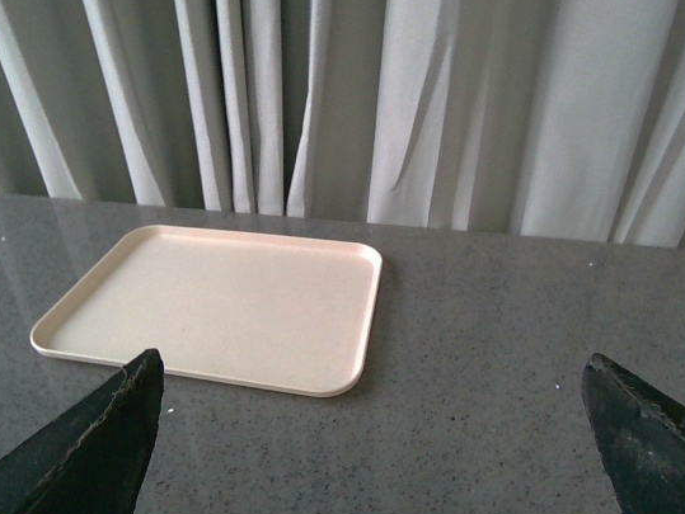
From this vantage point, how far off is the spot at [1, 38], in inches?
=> 22.3 inches
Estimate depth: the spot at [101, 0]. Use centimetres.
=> 52.2 centimetres
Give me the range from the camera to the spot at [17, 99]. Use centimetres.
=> 61.4 centimetres
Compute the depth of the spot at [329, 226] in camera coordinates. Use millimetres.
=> 632 millimetres
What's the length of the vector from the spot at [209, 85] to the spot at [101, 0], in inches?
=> 5.4 inches
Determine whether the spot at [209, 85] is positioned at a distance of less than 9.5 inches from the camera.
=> Nope
